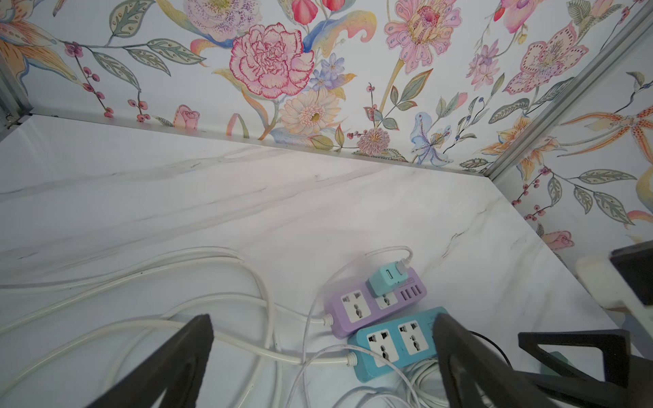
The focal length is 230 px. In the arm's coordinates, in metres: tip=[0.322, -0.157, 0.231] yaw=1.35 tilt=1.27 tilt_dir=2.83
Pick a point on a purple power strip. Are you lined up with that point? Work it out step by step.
Purple power strip: pixel (354, 308)
Where the gripper would land, going straight down: (264, 399)
Error right in the picture ~ 0.102 m
Error up in the picture ~ 0.089 m
Picture right, in the arm's axes = (cos(yaw), sin(yaw)) = (cos(1.35), sin(1.35)) = (0.219, 0.976)
Picture up, in the arm's axes = (-sin(yaw), cos(yaw)) = (-0.976, 0.219)
Move = error right * picture right + error up * picture up = 0.102 * (0.219, 0.976) + 0.089 * (-0.976, 0.219) = (-0.065, 0.119) m
Goal = tip + move = (0.322, -0.157) + (-0.065, 0.119) = (0.257, -0.038) m
Length of the move = sqrt((-0.065)**2 + 0.119**2) = 0.136 m
Lined up (within 0.02 m)? 0.136 >= 0.02, so no
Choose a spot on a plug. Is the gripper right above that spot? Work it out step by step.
Plug: pixel (391, 275)
Where the gripper would land, going straight down: (264, 399)
Error right in the picture ~ 0.137 m
Error up in the picture ~ 0.115 m
Picture right, in the arm's axes = (cos(yaw), sin(yaw)) = (cos(1.35), sin(1.35)) = (0.219, 0.976)
Picture up, in the arm's axes = (-sin(yaw), cos(yaw)) = (-0.976, 0.219)
Move = error right * picture right + error up * picture up = 0.137 * (0.219, 0.976) + 0.115 * (-0.976, 0.219) = (-0.082, 0.159) m
Goal = tip + move = (0.322, -0.157) + (-0.082, 0.159) = (0.240, 0.002) m
Length of the move = sqrt((-0.082)**2 + 0.159**2) = 0.179 m
Lined up (within 0.02 m)? 0.179 >= 0.02, so no
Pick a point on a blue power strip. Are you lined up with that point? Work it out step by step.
Blue power strip: pixel (400, 339)
Where the gripper would land, going straight down: (264, 399)
Error right in the picture ~ 0.157 m
Error up in the picture ~ 0.057 m
Picture right, in the arm's axes = (cos(yaw), sin(yaw)) = (cos(1.35), sin(1.35)) = (0.219, 0.976)
Picture up, in the arm's axes = (-sin(yaw), cos(yaw)) = (-0.976, 0.219)
Move = error right * picture right + error up * picture up = 0.157 * (0.219, 0.976) + 0.057 * (-0.976, 0.219) = (-0.021, 0.166) m
Goal = tip + move = (0.322, -0.157) + (-0.021, 0.166) = (0.301, 0.009) m
Length of the move = sqrt((-0.021)**2 + 0.166**2) = 0.167 m
Lined up (within 0.02 m)? 0.167 >= 0.02, so no
